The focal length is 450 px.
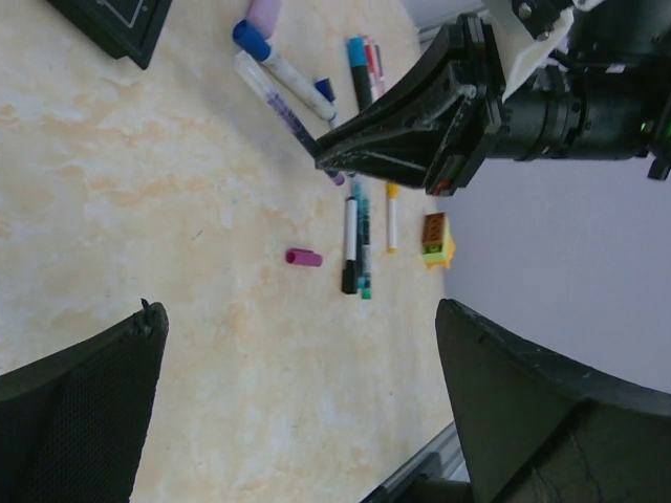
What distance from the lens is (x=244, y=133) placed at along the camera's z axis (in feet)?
1.102

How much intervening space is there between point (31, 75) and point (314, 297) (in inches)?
10.42

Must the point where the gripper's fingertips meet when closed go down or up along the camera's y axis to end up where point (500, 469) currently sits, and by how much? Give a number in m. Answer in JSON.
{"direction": "down", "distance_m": 0.029}

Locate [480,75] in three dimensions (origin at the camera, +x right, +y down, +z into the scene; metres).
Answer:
(0.078, -0.095, 0.249)

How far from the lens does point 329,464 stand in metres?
0.387

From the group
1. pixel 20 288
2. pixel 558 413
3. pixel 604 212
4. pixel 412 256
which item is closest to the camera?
pixel 558 413

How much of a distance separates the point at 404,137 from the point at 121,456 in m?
0.254

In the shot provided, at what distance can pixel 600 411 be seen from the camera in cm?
7.0

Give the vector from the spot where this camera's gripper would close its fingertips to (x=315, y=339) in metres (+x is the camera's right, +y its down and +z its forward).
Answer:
(-0.008, 0.056, 0.242)

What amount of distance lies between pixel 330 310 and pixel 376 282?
0.120 metres

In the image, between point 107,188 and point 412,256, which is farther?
point 412,256

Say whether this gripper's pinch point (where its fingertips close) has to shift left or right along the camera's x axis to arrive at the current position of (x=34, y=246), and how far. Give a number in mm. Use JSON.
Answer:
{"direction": "left", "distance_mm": 122}

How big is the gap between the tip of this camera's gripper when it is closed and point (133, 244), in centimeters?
13.3

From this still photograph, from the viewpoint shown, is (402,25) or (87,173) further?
(402,25)

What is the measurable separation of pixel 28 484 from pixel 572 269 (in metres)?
0.821

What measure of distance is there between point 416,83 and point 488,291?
0.608 metres

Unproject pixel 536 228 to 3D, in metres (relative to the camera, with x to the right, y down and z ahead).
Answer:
(0.341, -0.039, 0.796)

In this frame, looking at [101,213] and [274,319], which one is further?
[274,319]

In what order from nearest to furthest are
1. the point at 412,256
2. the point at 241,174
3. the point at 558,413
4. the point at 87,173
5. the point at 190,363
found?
the point at 558,413, the point at 87,173, the point at 190,363, the point at 241,174, the point at 412,256

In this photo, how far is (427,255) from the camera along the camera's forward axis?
2.304ft

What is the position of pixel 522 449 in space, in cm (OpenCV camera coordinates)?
(3.7, 3.9, 9.3)

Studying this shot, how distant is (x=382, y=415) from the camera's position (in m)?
0.496

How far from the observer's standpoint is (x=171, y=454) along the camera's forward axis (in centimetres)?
24.1

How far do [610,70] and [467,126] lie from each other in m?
0.096

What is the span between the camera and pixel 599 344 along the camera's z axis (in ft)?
2.428

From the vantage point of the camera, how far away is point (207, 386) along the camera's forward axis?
271 millimetres

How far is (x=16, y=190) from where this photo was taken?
184 mm
